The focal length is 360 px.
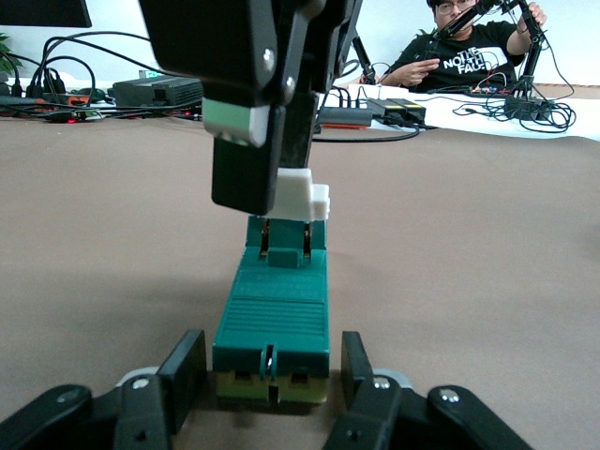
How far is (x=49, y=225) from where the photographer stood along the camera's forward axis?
0.273m

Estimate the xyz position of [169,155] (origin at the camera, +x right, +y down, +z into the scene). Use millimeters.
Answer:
(-165, -91, 447)

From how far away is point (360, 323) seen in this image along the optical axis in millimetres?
184

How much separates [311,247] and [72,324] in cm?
12.5

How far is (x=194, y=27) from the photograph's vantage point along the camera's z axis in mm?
97

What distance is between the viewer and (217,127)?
0.117m

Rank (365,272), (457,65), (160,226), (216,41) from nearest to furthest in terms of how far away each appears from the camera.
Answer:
1. (216,41)
2. (365,272)
3. (160,226)
4. (457,65)

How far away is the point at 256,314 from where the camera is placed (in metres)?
0.146

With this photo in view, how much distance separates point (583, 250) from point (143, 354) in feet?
0.954

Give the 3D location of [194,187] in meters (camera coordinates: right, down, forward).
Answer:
(-0.105, -0.041, 0.351)

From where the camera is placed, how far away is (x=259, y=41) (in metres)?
0.097

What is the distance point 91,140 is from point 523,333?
54.7cm

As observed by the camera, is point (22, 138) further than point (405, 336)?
Yes

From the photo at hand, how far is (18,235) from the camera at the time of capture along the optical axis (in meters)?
0.257

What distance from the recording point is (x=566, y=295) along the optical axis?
210 millimetres

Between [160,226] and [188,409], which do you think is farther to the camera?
[160,226]

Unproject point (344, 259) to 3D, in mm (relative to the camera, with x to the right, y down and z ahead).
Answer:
(28, 20, 240)

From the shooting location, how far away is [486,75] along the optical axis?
4.703 ft

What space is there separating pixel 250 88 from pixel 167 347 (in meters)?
0.124

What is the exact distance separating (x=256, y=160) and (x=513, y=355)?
146 millimetres

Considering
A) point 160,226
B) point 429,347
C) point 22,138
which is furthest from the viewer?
point 22,138

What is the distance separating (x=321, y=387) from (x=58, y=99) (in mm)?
789

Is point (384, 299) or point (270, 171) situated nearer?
point (270, 171)
